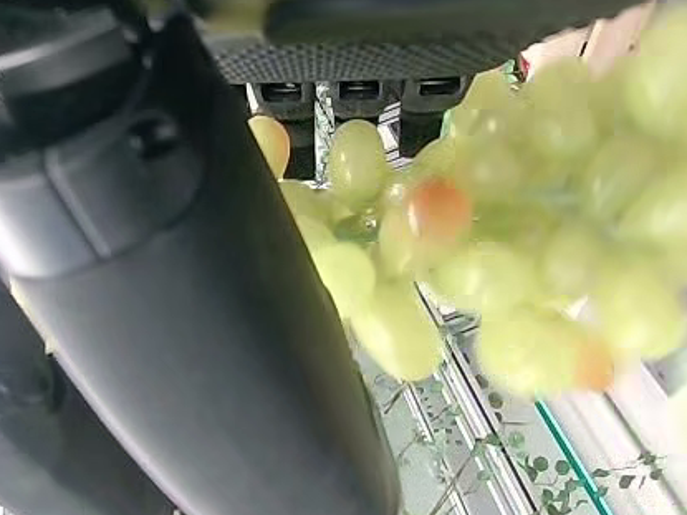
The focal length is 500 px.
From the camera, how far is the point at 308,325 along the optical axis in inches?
2.73

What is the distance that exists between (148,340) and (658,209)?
101 millimetres

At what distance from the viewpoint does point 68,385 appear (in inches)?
5.29

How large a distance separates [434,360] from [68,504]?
10.6 centimetres

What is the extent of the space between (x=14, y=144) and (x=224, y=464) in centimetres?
4.8

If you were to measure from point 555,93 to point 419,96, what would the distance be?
33mm

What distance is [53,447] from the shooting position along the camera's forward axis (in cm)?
12.8

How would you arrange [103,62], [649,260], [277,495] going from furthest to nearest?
[649,260]
[277,495]
[103,62]

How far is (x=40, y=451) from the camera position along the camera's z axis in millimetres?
126

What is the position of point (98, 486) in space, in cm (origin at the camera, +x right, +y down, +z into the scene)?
(-6.9, 6.4, 13.9)

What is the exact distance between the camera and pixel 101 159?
0.155 feet

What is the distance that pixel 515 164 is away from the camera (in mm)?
113

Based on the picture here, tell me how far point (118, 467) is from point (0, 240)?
0.388 ft

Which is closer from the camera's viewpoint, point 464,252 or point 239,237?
point 239,237

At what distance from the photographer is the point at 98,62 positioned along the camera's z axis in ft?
0.154

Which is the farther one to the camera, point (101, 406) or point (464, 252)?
point (464, 252)

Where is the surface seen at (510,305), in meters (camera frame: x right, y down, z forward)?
(0.036, 0.010, 0.113)

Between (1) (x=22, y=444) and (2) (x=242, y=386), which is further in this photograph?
(1) (x=22, y=444)

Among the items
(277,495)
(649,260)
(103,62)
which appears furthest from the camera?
(649,260)

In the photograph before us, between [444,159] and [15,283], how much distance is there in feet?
0.303

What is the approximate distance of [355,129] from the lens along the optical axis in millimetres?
123

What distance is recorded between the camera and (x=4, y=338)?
12.8 centimetres

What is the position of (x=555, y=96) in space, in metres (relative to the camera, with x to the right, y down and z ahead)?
(0.048, -0.037, 0.119)
